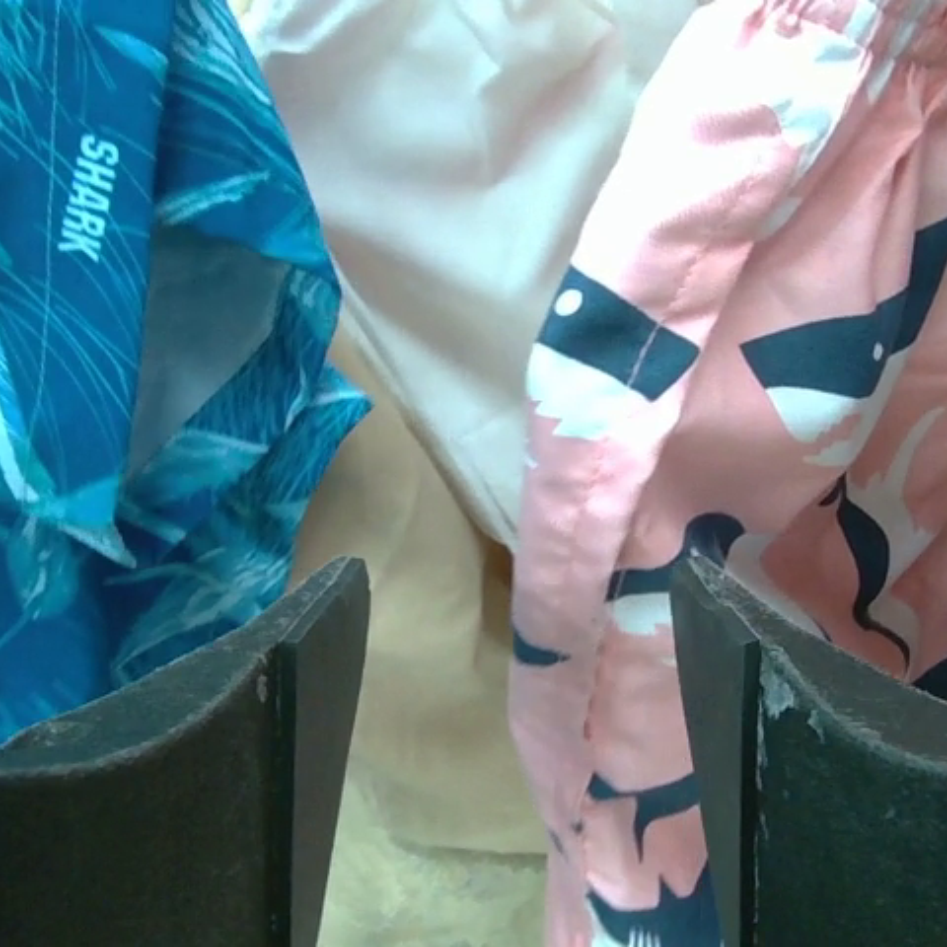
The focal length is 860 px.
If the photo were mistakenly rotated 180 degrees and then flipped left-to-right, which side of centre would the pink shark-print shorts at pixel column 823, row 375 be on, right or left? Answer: Right.
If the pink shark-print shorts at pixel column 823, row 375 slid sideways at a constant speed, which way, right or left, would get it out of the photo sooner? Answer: Right.
